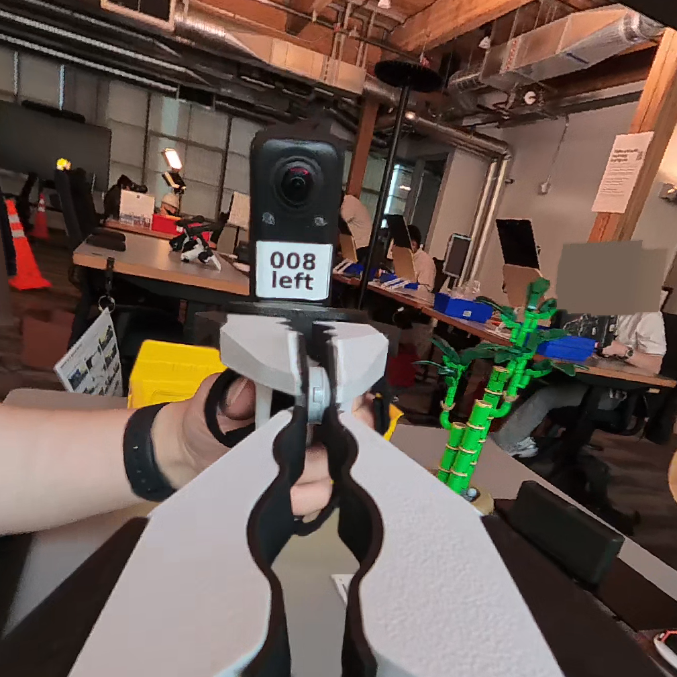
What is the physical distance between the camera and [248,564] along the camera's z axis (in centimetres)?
7.9

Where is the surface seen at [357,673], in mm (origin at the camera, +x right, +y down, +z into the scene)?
(3, 46, 65)

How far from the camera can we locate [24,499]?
33.9cm

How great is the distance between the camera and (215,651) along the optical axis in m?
0.063

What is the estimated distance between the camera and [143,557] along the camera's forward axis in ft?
0.261

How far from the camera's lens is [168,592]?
0.073 m

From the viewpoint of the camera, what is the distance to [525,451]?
2907mm

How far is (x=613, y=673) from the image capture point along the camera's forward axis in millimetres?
61

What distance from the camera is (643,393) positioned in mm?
2699

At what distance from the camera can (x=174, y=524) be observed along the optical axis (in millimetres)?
88
